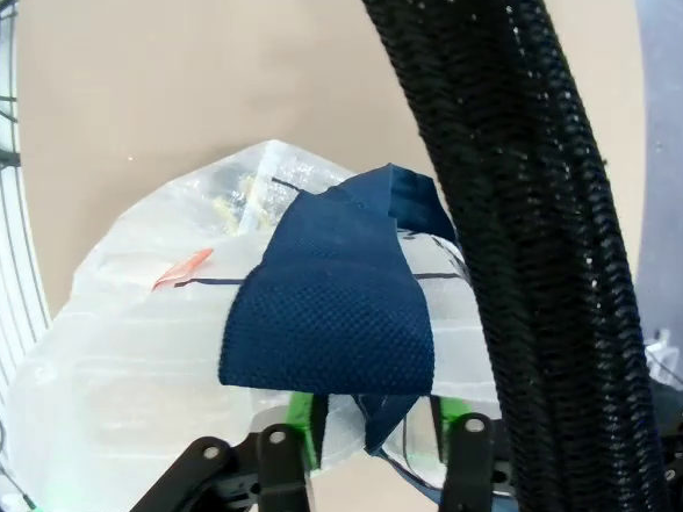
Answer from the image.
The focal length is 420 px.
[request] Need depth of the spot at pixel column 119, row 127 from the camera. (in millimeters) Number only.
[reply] 307
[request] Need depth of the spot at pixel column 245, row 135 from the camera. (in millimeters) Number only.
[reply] 317
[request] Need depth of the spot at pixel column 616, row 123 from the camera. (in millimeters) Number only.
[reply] 332
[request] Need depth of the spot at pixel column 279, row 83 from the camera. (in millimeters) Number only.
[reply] 310
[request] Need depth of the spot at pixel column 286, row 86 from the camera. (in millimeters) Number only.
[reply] 311
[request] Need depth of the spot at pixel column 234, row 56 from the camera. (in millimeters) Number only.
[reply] 302
